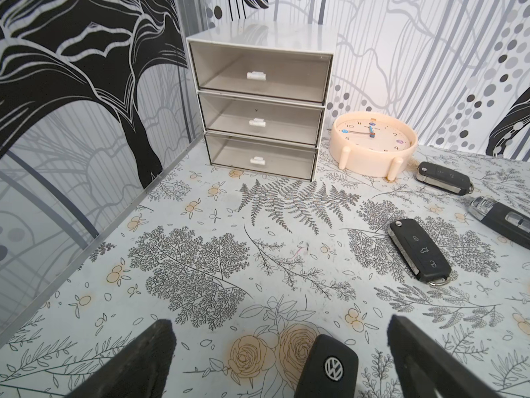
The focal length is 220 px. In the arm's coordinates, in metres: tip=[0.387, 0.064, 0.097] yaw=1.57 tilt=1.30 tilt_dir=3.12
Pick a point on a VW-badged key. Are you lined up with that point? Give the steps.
VW-badged key: at (329, 368)
Spot straight below the gripper: (272, 381)
Error right in the picture: about 0.038 m
Error up in the picture: about 0.003 m
Picture right, in the arm's axes = (cos(yaw), sin(yaw)) = (cos(1.57), sin(1.57)) = (0.001, 1.000)
Picture up, in the arm's axes = (-sin(yaw), cos(yaw)) = (-1.000, 0.001)
Move = error right * picture right + error up * picture up = 0.038 * (0.001, 1.000) + 0.003 * (-1.000, 0.001) = (-0.003, 0.038) m
Goal = tip + move = (0.387, 0.064) + (-0.003, 0.038) = (0.384, 0.102) m
Distance to move = sqrt((-0.003)^2 + 0.038^2) = 0.038 m
Lined up (within 0.02 m)? 0.038 >= 0.02, so no
